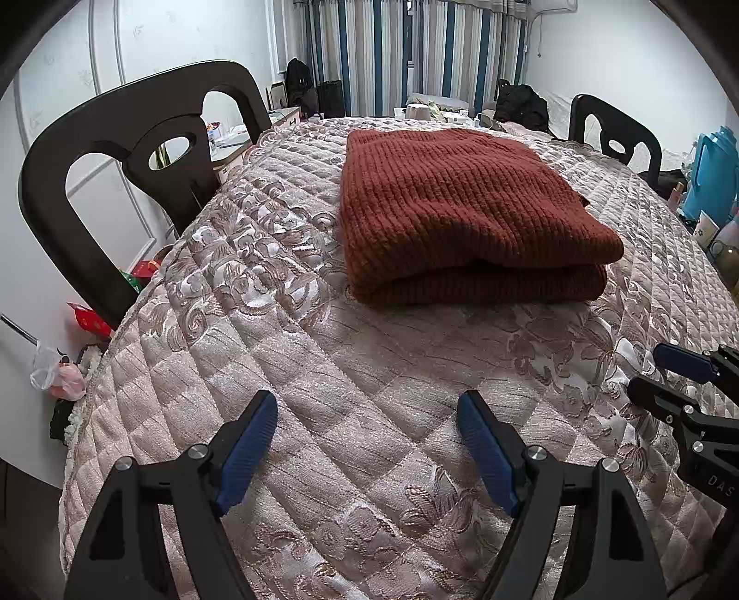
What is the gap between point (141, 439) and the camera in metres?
0.102

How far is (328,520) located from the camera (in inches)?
3.47

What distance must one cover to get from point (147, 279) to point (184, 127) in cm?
108.1

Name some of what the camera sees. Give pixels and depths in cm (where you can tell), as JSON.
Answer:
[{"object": "blue jug", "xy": [711, 171]}, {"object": "quilted beige tablecloth", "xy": [370, 379], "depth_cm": 12.8}, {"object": "rust-red knitted sweater", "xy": [462, 213], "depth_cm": 12.4}]

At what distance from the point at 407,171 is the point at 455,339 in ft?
0.328

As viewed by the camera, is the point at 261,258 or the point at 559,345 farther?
the point at 261,258

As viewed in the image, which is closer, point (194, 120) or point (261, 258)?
point (261, 258)

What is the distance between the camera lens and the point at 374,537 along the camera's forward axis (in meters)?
0.083

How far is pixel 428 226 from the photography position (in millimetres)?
123

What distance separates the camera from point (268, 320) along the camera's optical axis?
151 millimetres

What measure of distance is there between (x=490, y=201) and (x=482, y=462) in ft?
0.405

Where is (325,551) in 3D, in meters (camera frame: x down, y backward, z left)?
(0.089, -0.079, 0.015)

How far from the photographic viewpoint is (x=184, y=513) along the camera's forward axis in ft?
0.148

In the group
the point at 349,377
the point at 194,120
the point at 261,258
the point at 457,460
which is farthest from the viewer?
the point at 194,120

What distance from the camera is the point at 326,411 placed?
0.118m

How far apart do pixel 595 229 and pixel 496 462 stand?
0.136 meters

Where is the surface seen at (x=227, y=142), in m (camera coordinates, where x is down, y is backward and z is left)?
(-1.131, -1.432, 0.889)

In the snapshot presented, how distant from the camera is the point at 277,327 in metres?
0.148
